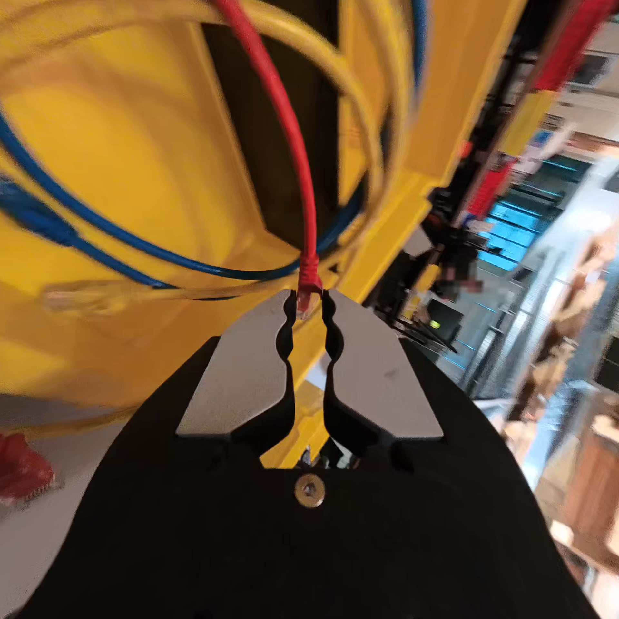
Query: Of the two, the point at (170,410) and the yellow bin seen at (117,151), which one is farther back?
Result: yellow bin seen at (117,151)
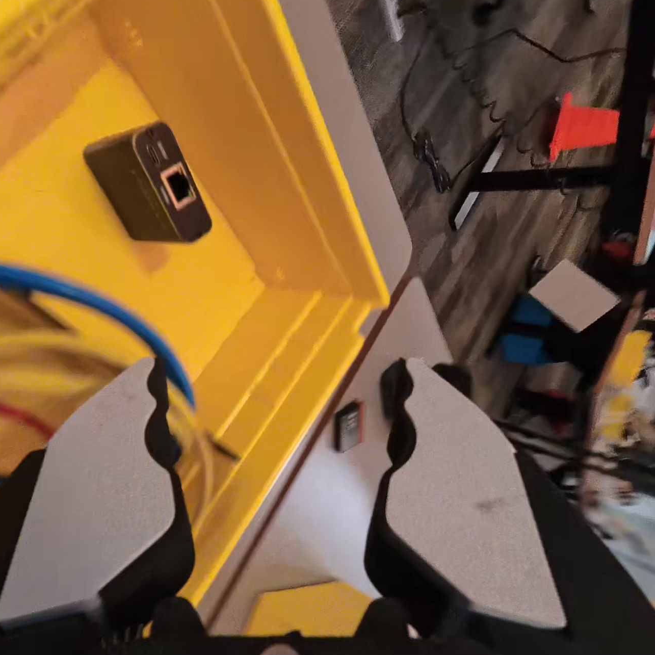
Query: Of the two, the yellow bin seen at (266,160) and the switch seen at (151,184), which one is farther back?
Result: yellow bin
